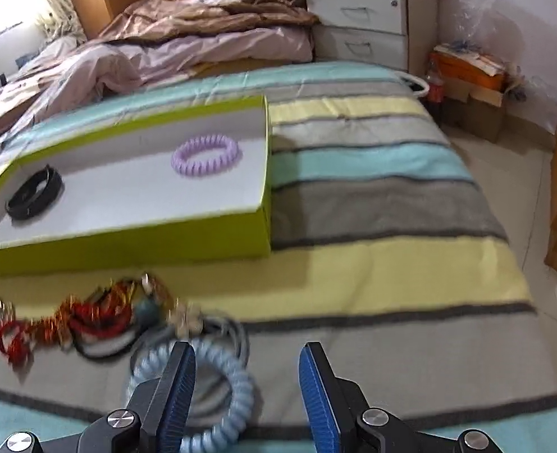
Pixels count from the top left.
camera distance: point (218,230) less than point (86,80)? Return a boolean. true
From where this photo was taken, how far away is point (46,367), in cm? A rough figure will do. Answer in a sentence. The camera sees point (46,367) at a depth of 14 cm.
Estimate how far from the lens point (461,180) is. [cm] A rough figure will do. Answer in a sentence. The camera is separated from point (461,180) by 22 cm.
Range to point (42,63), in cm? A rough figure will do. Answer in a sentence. The camera sees point (42,63) at a depth of 190 cm.
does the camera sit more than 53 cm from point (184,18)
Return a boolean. true
